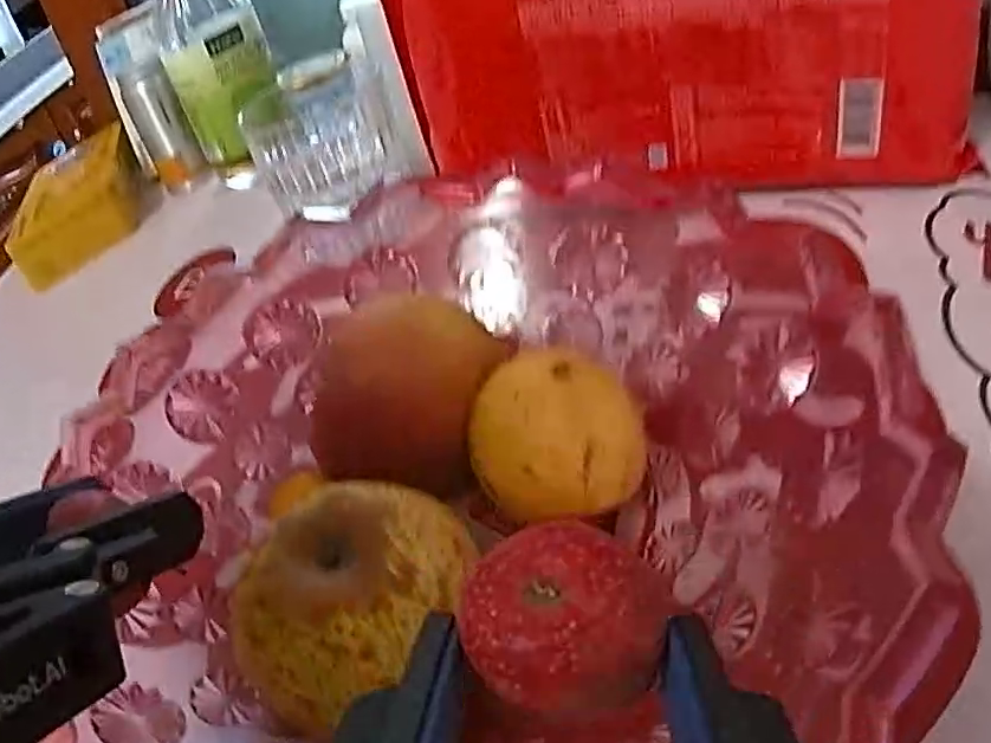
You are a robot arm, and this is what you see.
### A list sorted from nearest to farthest from the camera puts the yellow-brown apple at 347,588 before the bright red apple at 559,614. Is that order correct or wrong?
wrong

### If the arm is centered on the yellow-brown apple at 347,588 and needs to be centered on the bright red apple at 559,614, does it move left or right in the camera view?
right

### Moving the yellow-brown apple at 347,588 only sideways to close the gap with the bright red apple at 559,614, does it go right or left?
right

